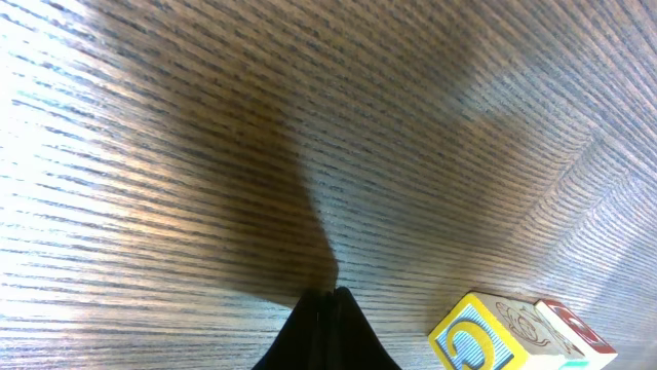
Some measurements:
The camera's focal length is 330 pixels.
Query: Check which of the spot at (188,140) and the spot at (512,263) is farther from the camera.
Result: The spot at (512,263)
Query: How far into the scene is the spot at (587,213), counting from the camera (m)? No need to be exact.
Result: About 0.13 m
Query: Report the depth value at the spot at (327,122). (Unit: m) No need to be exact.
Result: About 0.07 m
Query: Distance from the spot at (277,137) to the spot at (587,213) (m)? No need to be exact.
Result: About 0.13 m
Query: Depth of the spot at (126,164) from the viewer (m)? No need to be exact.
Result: About 0.06 m
